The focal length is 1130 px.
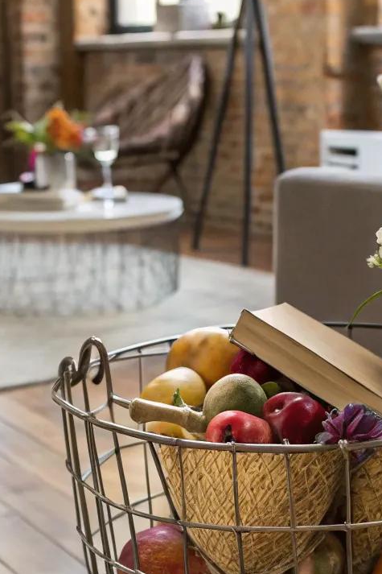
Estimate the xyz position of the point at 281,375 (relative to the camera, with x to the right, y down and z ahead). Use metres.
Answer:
(0.10, 0.10, 1.31)

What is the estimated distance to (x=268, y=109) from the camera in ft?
17.4

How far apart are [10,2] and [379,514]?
21.2 ft

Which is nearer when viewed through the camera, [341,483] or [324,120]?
[341,483]

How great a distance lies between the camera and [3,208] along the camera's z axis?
3751 mm

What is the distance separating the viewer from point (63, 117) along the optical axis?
380 cm

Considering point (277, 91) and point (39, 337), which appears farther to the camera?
point (277, 91)

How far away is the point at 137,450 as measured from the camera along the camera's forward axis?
233cm

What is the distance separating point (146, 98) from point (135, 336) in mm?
2854

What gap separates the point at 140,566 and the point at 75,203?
2.63m

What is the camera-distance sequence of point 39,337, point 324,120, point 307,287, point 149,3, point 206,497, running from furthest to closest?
point 149,3, point 324,120, point 39,337, point 307,287, point 206,497

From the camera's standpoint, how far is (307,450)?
1.04 metres

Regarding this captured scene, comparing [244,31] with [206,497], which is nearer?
[206,497]

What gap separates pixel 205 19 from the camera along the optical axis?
5870mm

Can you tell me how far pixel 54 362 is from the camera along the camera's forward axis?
10.1 feet

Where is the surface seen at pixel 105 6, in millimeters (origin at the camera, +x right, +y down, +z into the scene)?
(-527, -1736, 7041)

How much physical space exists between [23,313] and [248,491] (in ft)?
8.78

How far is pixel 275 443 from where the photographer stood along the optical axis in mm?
1152

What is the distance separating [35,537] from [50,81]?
5.48 meters

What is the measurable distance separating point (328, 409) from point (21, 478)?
3.56 ft

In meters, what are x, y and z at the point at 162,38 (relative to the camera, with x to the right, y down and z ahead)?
(-0.15, -1.34, 6.08)

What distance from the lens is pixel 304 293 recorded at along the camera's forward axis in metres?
1.89

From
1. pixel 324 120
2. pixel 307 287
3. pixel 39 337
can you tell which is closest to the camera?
pixel 307 287
